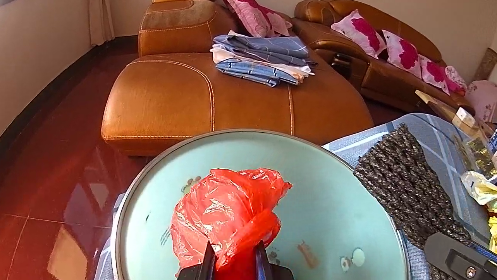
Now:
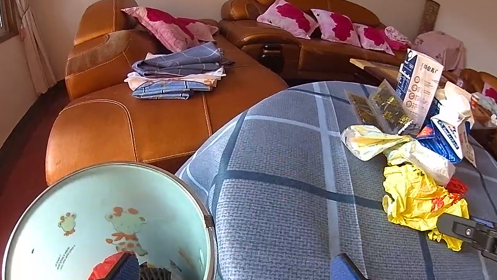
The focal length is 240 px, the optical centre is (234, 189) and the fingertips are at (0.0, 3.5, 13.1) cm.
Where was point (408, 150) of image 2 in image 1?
out of view
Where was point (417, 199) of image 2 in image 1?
out of view
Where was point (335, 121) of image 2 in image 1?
[450, 157]
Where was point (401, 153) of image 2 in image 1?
out of view
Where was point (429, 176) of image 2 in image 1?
out of view
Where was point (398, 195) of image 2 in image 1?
out of view
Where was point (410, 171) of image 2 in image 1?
out of view
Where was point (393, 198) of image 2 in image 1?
out of view
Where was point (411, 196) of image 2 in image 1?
out of view
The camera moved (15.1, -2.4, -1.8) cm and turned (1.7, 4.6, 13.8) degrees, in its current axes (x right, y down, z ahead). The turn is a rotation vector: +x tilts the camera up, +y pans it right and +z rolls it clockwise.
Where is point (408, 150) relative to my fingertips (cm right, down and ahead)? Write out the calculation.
Match in image 1: out of view, so can't triangulate
Estimated depth ~ 18.7 cm
Right of the camera ~ 17.0 cm
Down from the camera ~ -3.8 cm
From the fingertips = (right, down, depth) - fingertips = (17.0, -3.8, 18.7) - (0.0, 3.5, 13.1) = (17.0, -7.3, 5.6) cm
Would the fingertips close on that exact spot? no
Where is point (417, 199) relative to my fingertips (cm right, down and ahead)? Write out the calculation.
Match in image 1: out of view, so can't triangulate
Estimated depth ~ 17.0 cm
Right of the camera ~ 16.6 cm
Down from the camera ~ 0.9 cm
From the fingertips = (right, down, depth) - fingertips = (16.6, 0.9, 17.0) - (0.0, 3.5, 13.1) = (16.6, -2.6, 3.9) cm
Would the fingertips close on that exact spot? no
